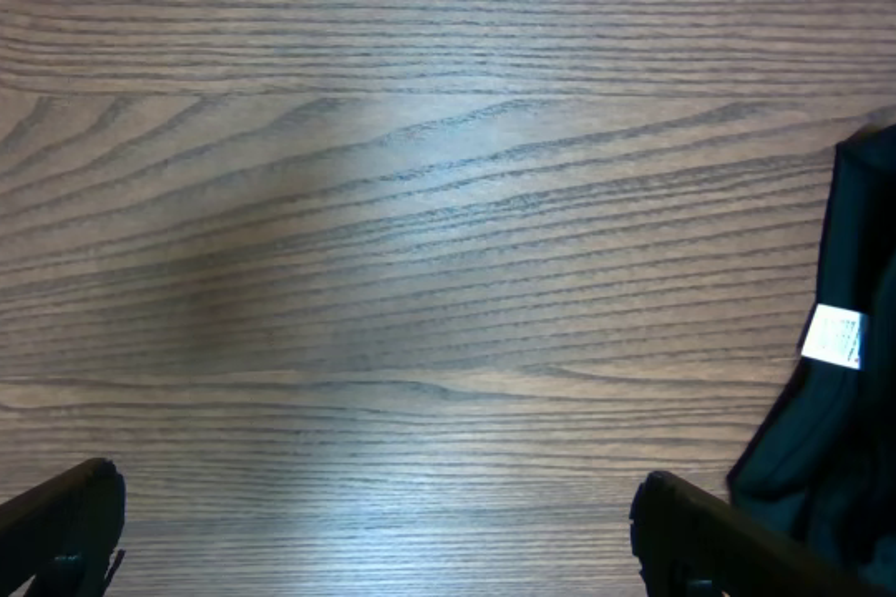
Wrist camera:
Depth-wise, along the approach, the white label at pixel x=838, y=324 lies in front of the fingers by 15.6cm.
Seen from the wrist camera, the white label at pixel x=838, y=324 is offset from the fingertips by 22.1cm to the right.
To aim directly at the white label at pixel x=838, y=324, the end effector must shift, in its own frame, down.
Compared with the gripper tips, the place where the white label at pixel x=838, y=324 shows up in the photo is higher.
